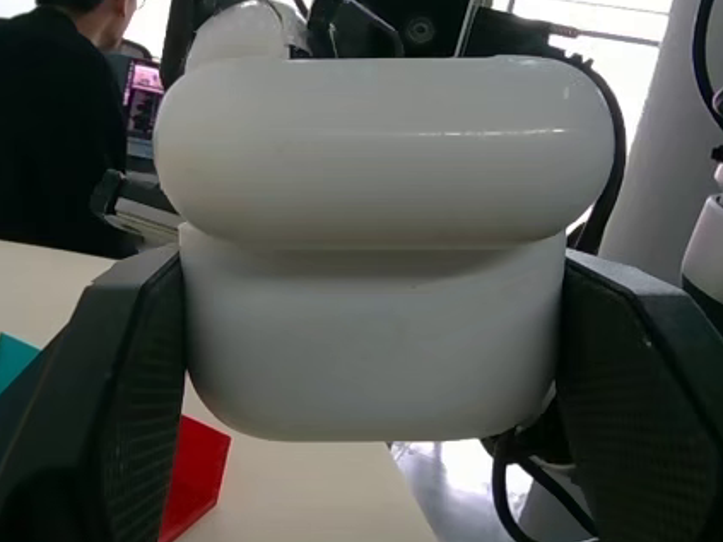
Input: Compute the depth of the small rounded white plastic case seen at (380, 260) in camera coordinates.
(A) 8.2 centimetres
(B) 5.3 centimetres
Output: A
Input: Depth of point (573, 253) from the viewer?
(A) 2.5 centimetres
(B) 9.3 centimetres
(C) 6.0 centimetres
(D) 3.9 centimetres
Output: B
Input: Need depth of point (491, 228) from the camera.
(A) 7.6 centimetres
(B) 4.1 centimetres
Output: A
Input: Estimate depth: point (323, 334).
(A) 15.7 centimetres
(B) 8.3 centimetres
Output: B
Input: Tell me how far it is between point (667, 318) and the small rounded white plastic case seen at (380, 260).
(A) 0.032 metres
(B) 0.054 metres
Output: A
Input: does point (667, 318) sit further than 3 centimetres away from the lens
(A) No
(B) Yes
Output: B
